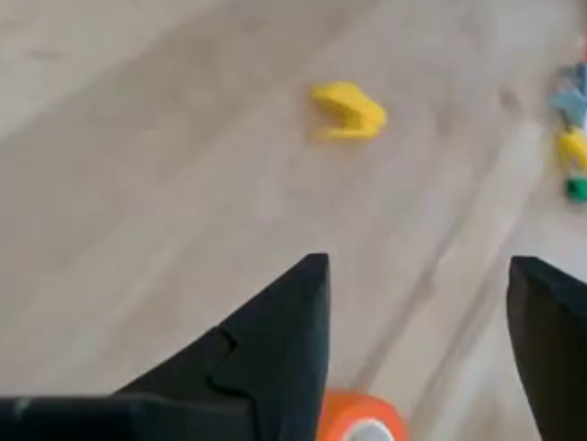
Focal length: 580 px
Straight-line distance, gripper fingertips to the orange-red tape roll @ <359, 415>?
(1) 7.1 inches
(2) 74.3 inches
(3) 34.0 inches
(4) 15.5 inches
(1)
